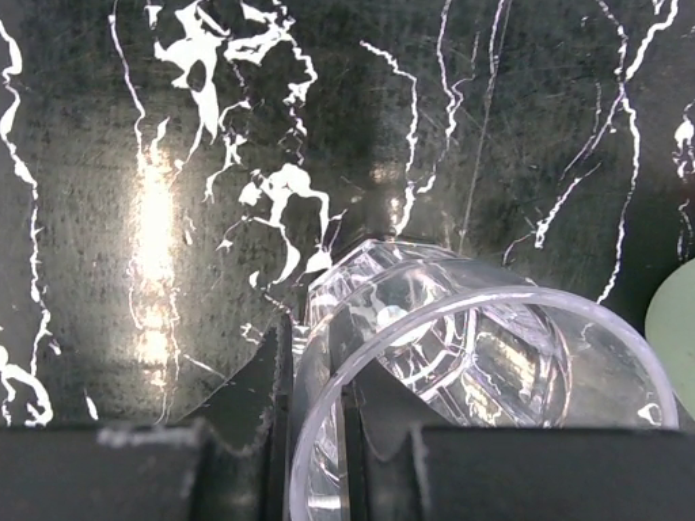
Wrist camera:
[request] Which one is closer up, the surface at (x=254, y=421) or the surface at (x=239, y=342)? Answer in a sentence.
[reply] Measured from the camera, the closer of the surface at (x=254, y=421) and the surface at (x=239, y=342) is the surface at (x=254, y=421).
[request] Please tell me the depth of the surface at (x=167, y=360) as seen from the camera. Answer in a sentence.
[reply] The depth of the surface at (x=167, y=360) is 199 mm.
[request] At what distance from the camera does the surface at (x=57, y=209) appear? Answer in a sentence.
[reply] Seen from the camera, the surface at (x=57, y=209) lies at a depth of 179 mm.
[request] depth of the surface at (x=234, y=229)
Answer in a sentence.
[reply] From where the picture was taken, the surface at (x=234, y=229) is about 185 mm away.
